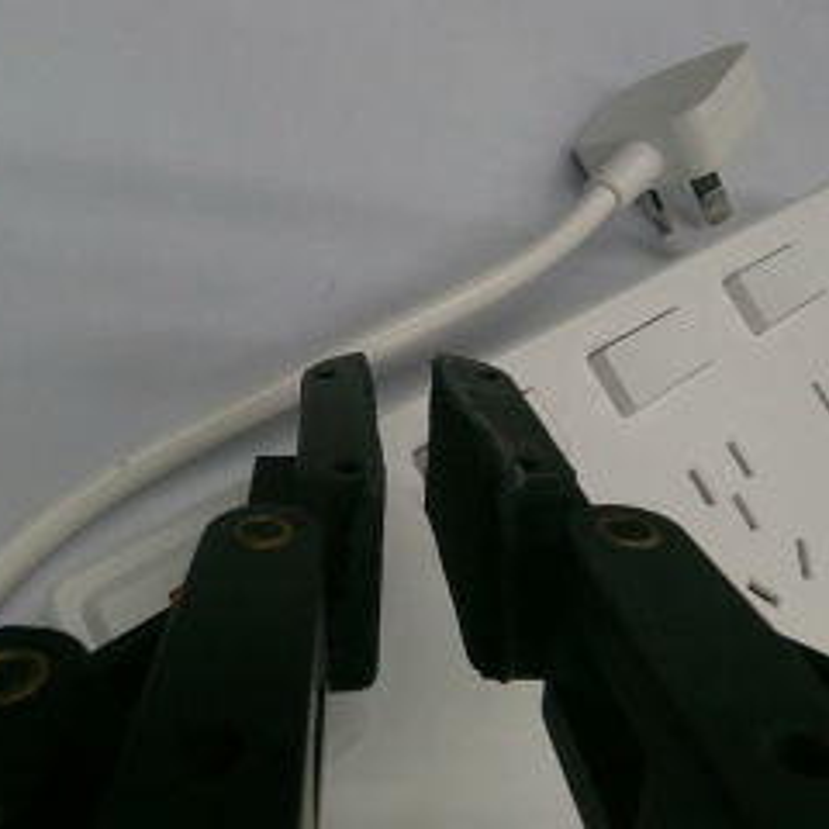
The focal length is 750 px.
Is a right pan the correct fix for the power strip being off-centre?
yes

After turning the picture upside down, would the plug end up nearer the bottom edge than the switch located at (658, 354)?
yes

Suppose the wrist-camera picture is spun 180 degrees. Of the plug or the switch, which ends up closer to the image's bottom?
the plug

